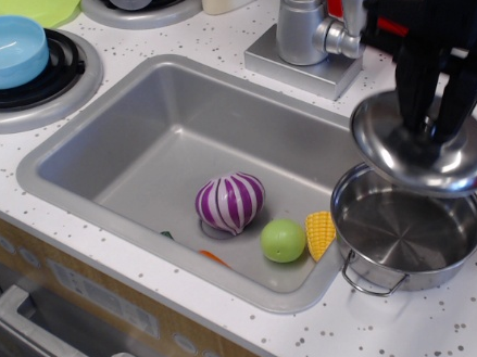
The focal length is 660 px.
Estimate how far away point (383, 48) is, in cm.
37.1
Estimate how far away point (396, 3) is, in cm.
35.8
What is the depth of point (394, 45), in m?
0.364
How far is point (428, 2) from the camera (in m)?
0.327
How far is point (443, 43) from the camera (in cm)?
33.4
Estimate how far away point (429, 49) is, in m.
0.360
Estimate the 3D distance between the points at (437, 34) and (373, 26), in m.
0.044
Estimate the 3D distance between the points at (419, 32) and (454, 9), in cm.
2.6
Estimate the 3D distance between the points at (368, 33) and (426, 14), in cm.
4.6
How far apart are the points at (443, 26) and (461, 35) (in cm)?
1.0
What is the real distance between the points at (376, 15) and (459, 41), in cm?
5.3
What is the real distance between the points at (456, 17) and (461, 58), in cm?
3.7
